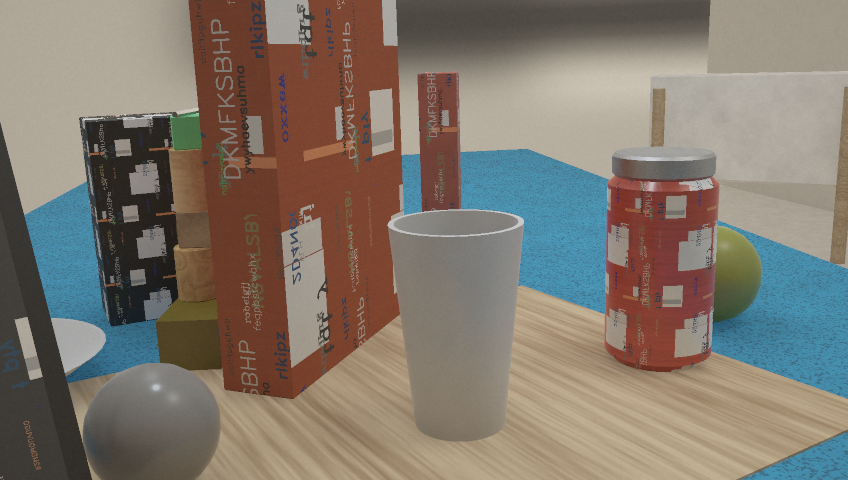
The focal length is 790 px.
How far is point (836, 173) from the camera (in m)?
1.620
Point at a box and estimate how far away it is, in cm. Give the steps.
Position in the image: (439, 140)
Edges: (420, 142), (459, 141)
Span in pixels = √((459 - 420)² + (142 - 141)²) = 39 px
True span ≈ 3.6 cm
Distance = focal length · true span / span in pixels = 790 · 3.6 / 39 = 72.9 cm
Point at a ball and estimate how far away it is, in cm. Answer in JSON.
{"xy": [152, 425], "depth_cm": 35.2}
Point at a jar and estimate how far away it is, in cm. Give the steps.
Position in the image: (661, 257)
Edges: (606, 257), (715, 260)
Span in pixels = √((715 - 606)² + (260 - 257)²) = 109 px
True span ≈ 6.6 cm
Distance = focal length · true span / span in pixels = 790 · 6.6 / 109 = 47.8 cm
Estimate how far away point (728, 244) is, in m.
0.574
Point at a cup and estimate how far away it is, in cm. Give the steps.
Position in the image: (458, 316)
Edges: (456, 209), (456, 441)
Span in pixels = 441 - 209 = 232 px
True span ≈ 12.9 cm
Distance = focal length · true span / span in pixels = 790 · 12.9 / 232 = 43.9 cm
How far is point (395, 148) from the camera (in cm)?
61.5
